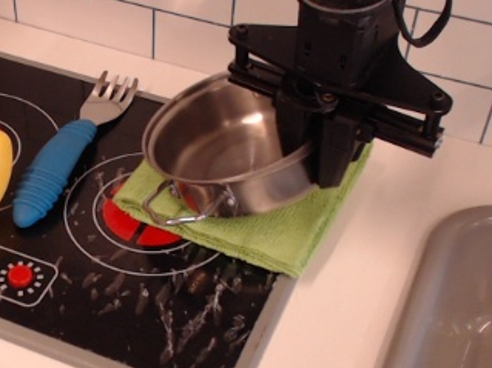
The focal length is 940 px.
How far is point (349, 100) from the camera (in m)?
0.415
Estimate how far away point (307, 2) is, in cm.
36.3
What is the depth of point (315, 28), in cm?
38.1
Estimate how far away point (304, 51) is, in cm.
39.3
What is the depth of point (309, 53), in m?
0.392
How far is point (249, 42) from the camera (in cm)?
41.6
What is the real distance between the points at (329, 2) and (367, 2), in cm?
1.4
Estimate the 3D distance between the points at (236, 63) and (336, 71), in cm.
5.9
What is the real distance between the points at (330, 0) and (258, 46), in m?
0.058
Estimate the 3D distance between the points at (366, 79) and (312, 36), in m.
0.032
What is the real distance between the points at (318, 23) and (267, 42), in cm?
4.0
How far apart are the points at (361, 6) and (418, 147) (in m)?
0.076
